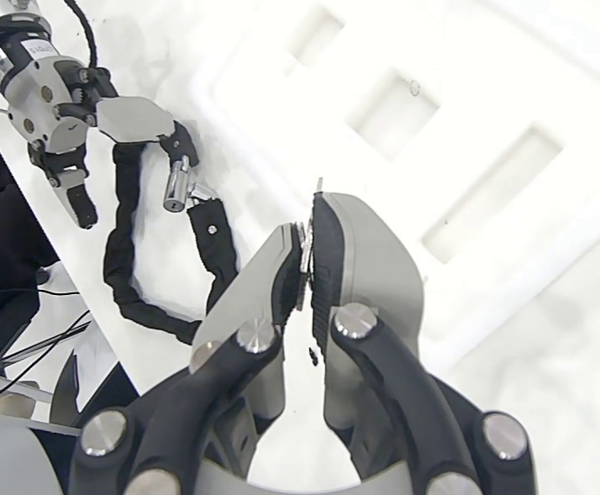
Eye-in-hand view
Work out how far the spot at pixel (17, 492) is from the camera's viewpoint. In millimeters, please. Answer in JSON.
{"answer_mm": 449}

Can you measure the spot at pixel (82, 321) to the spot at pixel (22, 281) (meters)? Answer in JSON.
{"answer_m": 0.20}

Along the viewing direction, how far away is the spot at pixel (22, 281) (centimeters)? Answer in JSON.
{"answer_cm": 76}

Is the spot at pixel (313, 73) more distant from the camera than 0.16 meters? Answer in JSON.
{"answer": true}

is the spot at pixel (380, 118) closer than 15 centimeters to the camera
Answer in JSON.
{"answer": false}

